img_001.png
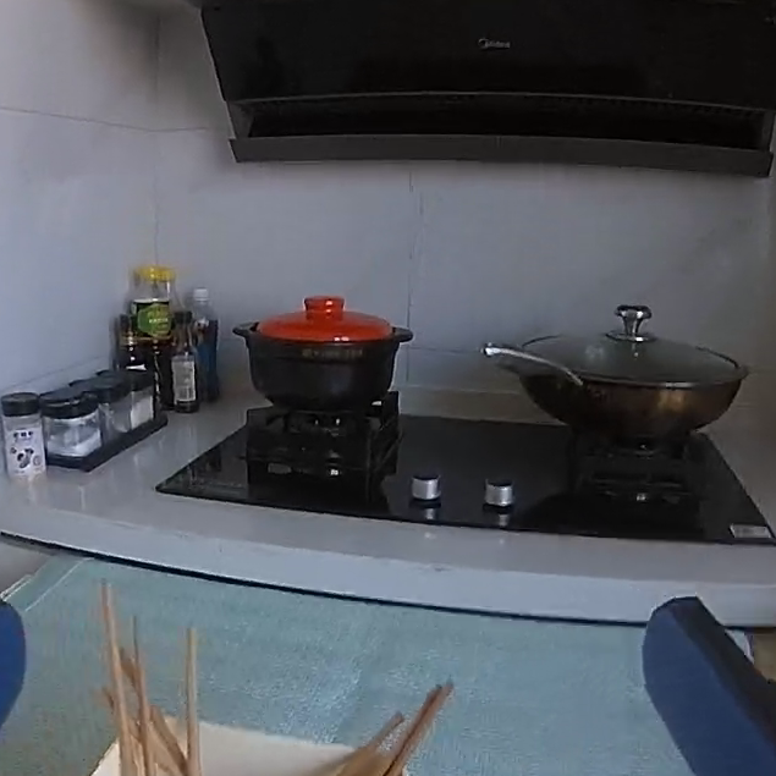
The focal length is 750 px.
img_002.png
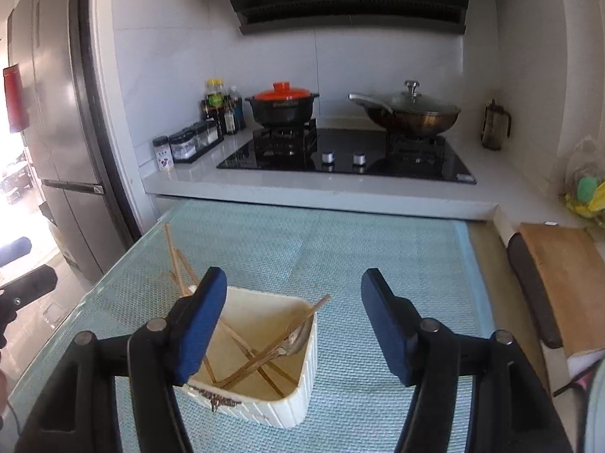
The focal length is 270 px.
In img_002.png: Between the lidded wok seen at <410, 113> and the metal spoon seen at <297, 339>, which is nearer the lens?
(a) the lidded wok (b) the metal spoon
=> b
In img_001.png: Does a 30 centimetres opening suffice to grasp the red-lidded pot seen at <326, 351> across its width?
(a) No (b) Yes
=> b
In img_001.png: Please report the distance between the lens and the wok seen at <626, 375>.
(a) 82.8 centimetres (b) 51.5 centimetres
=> a
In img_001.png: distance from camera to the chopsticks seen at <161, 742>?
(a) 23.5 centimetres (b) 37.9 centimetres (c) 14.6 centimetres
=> b
